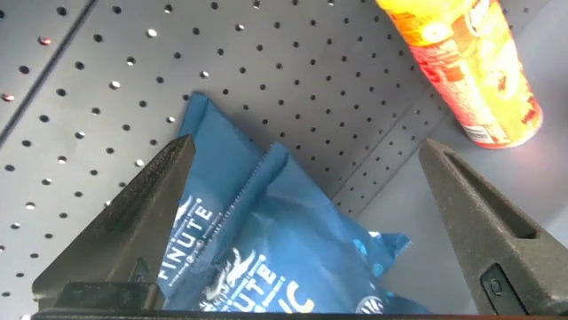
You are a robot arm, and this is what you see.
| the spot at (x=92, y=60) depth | 22.8cm |
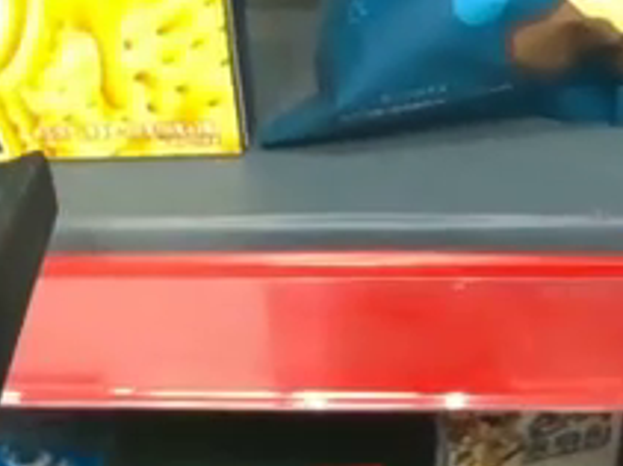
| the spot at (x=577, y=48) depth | 26.1cm |
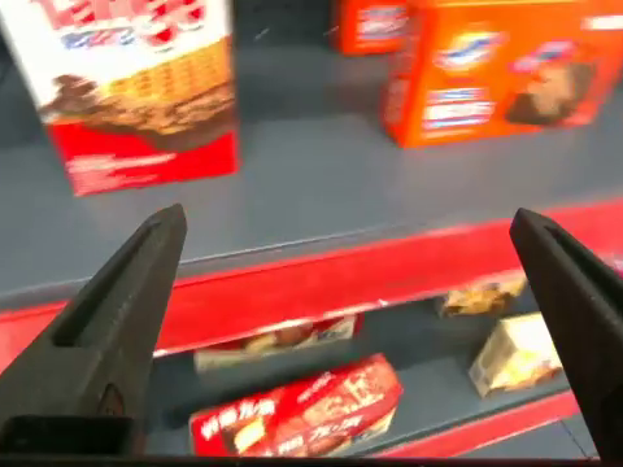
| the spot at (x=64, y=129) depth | 22.7cm |
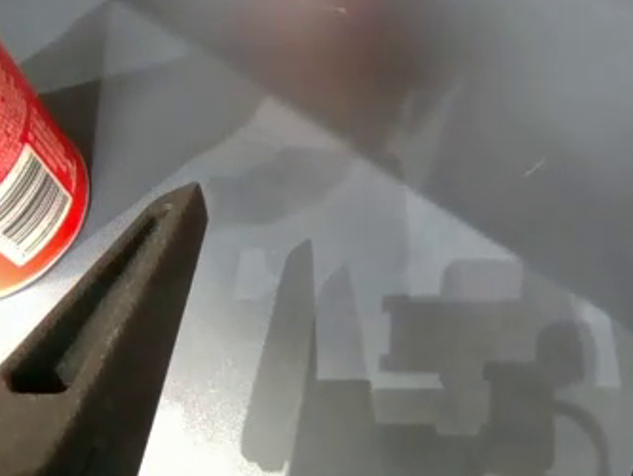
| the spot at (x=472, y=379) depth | 19.0cm |
